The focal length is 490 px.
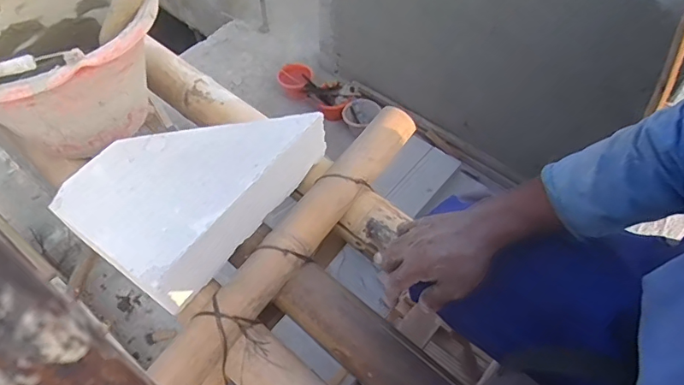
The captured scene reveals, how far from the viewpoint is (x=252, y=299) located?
62.3cm

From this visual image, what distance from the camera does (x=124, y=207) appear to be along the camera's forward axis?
0.605 m

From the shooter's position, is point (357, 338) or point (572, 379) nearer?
point (572, 379)

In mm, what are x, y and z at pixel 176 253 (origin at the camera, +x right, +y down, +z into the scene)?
(-193, 71, 575)

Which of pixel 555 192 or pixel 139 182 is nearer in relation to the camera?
pixel 555 192

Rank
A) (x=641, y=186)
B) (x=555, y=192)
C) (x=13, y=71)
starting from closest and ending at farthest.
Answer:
1. (x=641, y=186)
2. (x=555, y=192)
3. (x=13, y=71)

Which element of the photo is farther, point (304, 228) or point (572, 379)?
point (304, 228)

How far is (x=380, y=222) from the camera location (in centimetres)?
70.2

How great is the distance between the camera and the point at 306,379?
0.594m

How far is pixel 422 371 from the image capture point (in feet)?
1.942

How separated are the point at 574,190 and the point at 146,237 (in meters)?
0.470

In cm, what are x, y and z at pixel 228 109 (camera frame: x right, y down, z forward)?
(-19.1, -14.0, 83.1)

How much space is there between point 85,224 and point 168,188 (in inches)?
4.09

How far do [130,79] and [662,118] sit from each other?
67.9cm

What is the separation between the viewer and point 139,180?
0.626 metres

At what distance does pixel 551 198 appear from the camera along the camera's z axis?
44.4cm

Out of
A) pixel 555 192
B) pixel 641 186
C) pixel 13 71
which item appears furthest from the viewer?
pixel 13 71

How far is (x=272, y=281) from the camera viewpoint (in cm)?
63.6

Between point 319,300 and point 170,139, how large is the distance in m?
0.290

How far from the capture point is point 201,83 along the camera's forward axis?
86.8 centimetres

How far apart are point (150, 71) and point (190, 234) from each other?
1.422 feet

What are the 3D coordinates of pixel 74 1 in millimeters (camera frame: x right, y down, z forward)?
(-415, -297, 766)

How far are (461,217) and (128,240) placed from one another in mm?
386
